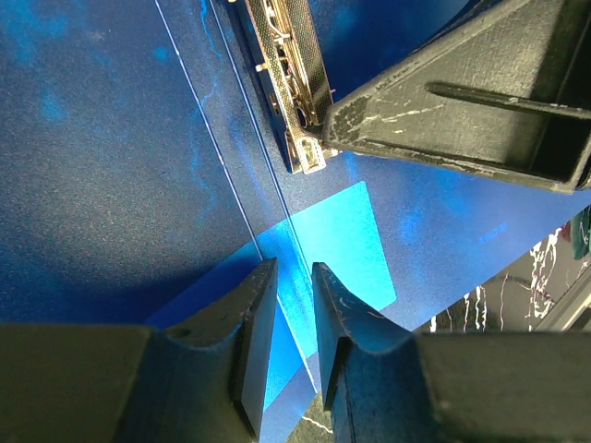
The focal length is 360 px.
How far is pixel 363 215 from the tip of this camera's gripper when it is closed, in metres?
0.05

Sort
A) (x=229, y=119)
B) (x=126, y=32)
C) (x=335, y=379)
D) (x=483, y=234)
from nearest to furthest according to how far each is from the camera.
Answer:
(x=335, y=379) → (x=126, y=32) → (x=229, y=119) → (x=483, y=234)

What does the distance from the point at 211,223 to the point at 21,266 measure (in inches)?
2.35

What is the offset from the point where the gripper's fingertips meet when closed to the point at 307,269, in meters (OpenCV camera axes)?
(0.007, 0.001, 0.017)

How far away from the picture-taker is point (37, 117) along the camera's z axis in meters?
0.10

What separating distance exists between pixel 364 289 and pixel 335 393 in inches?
4.08

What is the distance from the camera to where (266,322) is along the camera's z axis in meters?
0.13

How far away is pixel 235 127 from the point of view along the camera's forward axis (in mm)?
136

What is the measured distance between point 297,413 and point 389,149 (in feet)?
0.45

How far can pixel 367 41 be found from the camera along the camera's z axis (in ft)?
0.54

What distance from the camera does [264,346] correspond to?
124mm

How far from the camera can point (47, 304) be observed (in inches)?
4.34

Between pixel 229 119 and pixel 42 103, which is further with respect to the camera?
pixel 229 119

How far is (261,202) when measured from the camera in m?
0.15

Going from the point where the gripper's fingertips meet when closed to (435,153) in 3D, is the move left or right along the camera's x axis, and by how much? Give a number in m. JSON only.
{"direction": "right", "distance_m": 0.049}

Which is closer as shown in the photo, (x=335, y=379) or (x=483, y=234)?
(x=335, y=379)

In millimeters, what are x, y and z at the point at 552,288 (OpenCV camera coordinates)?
(253, 63, 352)

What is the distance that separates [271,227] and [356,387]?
3.79 inches

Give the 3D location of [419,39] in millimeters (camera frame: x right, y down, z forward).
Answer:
(63, -96, 184)

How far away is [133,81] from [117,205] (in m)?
0.04

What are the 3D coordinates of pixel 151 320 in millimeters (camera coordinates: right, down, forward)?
(-52, 35, 130)

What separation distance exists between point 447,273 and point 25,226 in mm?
220

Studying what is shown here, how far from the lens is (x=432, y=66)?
11.2cm

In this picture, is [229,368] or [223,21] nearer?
[229,368]

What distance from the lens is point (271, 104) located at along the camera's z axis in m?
0.14

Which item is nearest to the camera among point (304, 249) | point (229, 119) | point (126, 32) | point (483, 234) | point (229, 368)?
point (229, 368)

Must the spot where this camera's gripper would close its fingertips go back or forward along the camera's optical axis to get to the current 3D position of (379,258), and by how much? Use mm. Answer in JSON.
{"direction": "forward", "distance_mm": 44}
